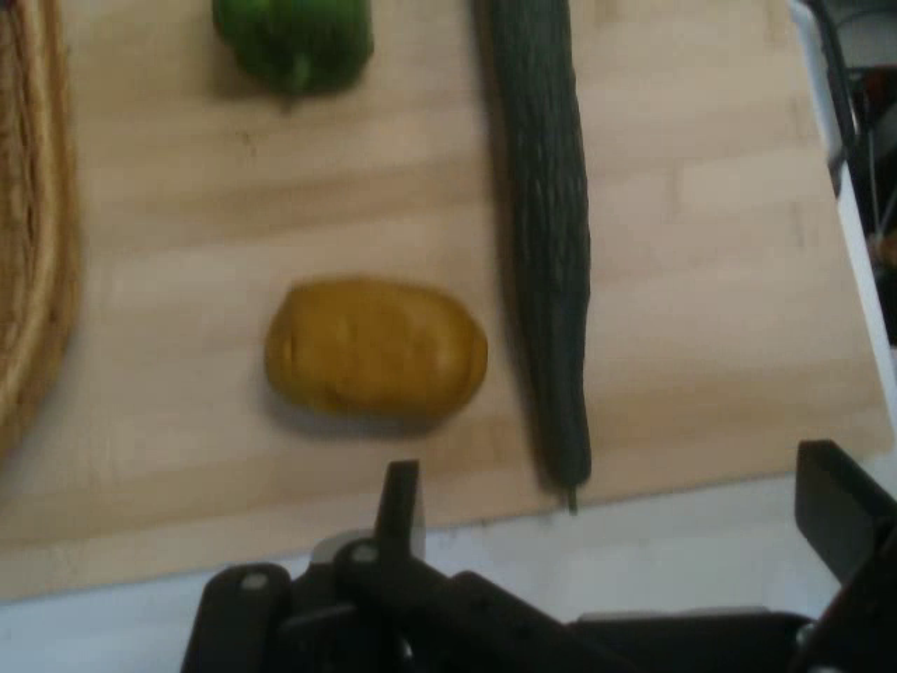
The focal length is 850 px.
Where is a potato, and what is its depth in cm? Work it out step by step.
Pixel: (376, 349)
Edges: (266, 337), (487, 360)
Apparent size = √((487 − 266)² + (360 − 337)²) = 222 px
Actual size ≈ 9.2 cm
Depth = focal length × actual size ÷ apparent size = 850 × 9.2 ÷ 222 = 35.2 cm
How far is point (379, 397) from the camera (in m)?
0.343
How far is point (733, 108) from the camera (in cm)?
39.9
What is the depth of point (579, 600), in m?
0.365
